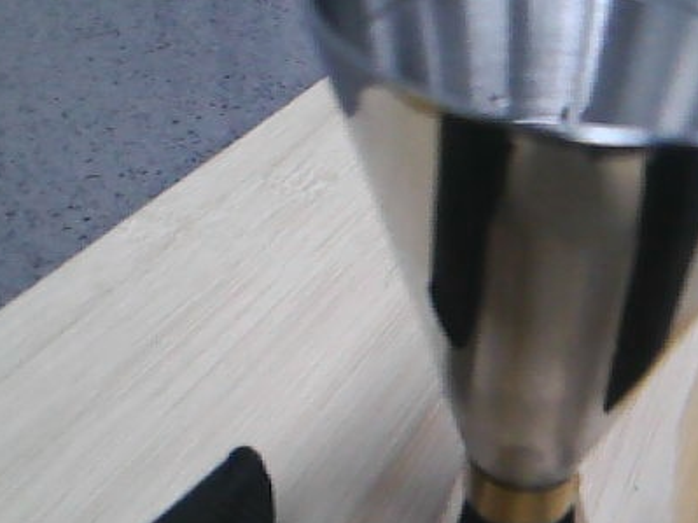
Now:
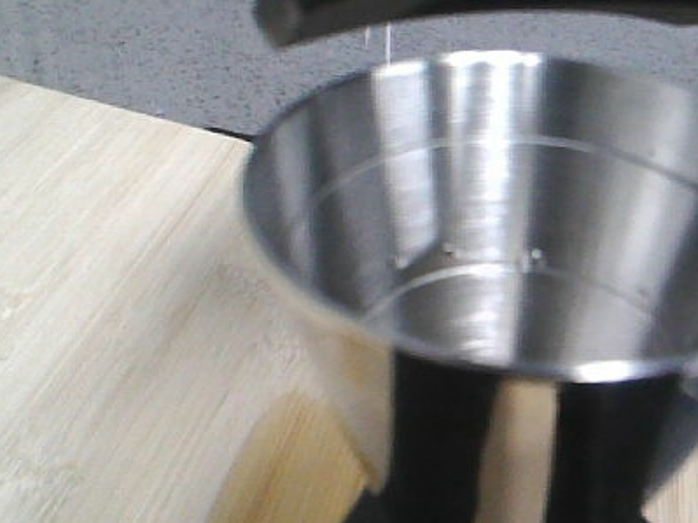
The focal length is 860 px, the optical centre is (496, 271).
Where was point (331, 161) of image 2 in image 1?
moved
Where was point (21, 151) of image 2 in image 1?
hidden
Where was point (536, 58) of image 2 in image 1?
moved
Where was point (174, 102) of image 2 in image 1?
hidden
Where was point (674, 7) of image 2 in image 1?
moved
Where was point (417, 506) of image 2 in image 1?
on the gripper
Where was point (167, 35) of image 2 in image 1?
hidden
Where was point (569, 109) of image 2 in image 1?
moved
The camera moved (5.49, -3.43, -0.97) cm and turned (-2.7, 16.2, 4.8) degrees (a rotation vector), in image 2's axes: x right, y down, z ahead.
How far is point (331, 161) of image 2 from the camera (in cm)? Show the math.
Match in image 1: it moved, so can't triangulate
Depth ≈ 9.0 cm
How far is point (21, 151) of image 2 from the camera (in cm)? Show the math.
Match in image 1: hidden, so can't triangulate
Depth ≈ 28.3 cm
